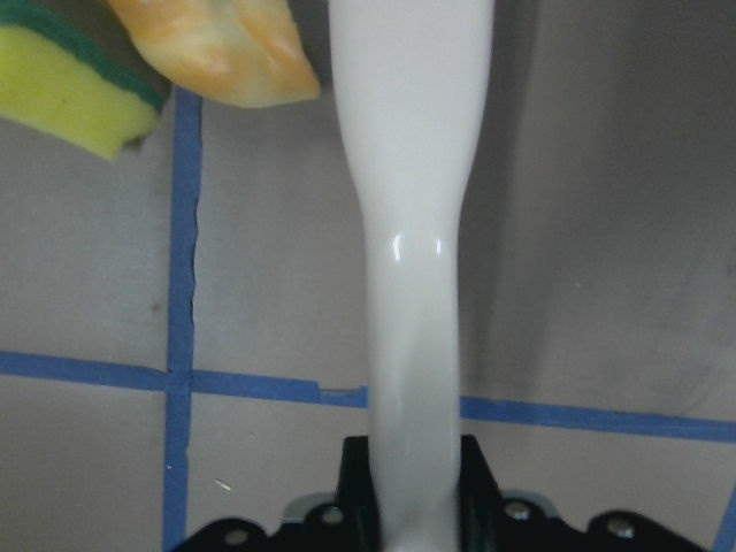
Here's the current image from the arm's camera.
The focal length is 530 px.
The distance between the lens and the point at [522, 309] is 21 centimeters.
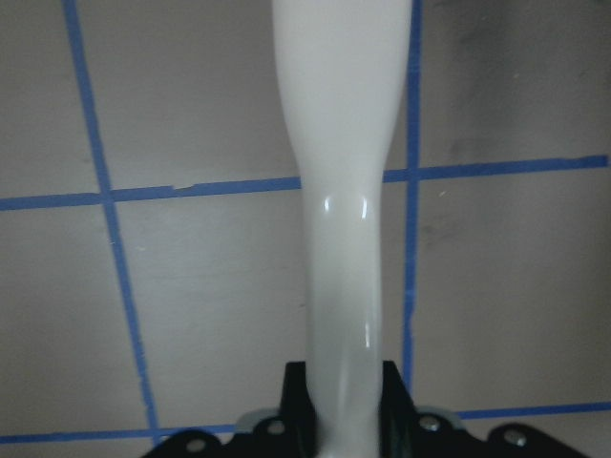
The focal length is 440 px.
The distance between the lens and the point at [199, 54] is 32 centimeters.
